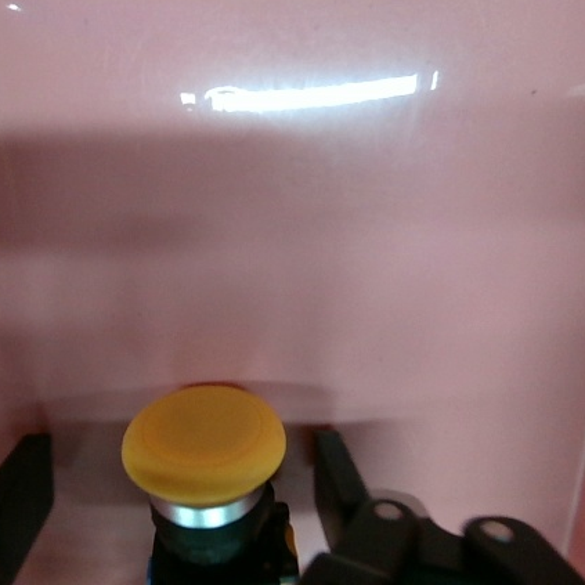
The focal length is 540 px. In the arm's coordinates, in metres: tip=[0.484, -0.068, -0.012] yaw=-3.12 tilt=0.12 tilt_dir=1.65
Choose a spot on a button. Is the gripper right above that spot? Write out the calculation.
Button: at (203, 459)
Going straight down, the gripper lands at: (182, 450)
Error right in the picture ≈ 0.007 m
Error up in the picture ≈ 0.021 m
Picture right, in the arm's axes = (cos(yaw), sin(yaw)) = (cos(-3.12), sin(-3.12)) = (-1.000, -0.022)
Picture up, in the arm's axes = (-sin(yaw), cos(yaw)) = (0.022, -1.000)
Move = error right × picture right + error up × picture up = 0.007 × (-1.000, -0.022) + 0.021 × (0.022, -1.000) = (-0.007, -0.021) m
Target = tip + move = (0.484, -0.068) + (-0.007, -0.021) = (0.477, -0.089) m
Length of the move = √((-0.007)² + (-0.021)²) = 0.022 m
Lined up (within 0.02 m)? 0.022 ≥ 0.02, so no
